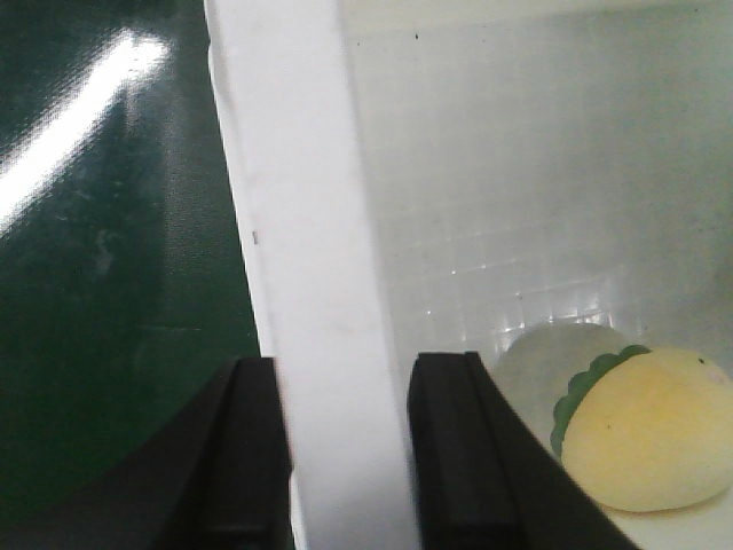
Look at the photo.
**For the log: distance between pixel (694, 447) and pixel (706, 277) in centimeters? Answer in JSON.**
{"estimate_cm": 13.4}

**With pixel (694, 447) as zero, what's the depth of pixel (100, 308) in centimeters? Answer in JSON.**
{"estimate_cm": 9.9}

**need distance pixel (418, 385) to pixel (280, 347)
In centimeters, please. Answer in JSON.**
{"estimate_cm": 2.5}

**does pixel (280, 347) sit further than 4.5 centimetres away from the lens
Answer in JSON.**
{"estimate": true}

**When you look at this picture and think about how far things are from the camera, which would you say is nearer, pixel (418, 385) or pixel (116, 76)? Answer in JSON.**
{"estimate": "pixel (418, 385)"}

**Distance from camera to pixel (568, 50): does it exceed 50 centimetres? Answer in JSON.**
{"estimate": false}

